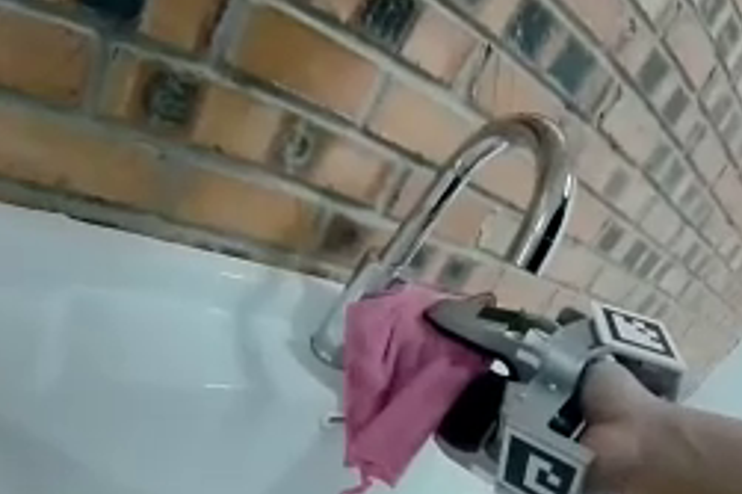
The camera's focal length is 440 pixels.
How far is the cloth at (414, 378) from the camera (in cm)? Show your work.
Real size ≈ 14.1 cm
Edges: (413, 461), (416, 286)
Size in pixels = √((416 − 413)² + (461 − 286)²) = 175 px
Distance = focal length × real size ÷ size in pixels = 440 × 14.1 ÷ 175 = 35.5 cm
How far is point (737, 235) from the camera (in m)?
0.751
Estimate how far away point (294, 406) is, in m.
0.353
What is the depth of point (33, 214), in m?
0.274
